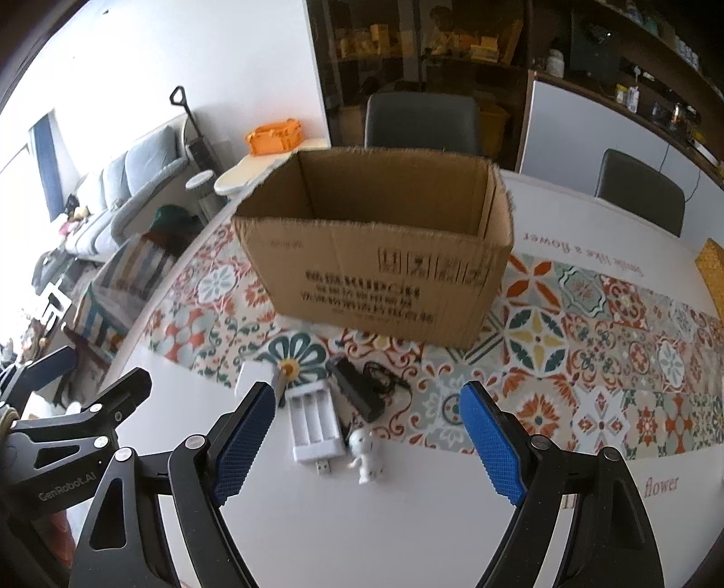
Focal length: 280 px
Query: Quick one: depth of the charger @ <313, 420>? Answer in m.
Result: 0.252
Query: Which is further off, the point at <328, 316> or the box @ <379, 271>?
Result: point at <328, 316>
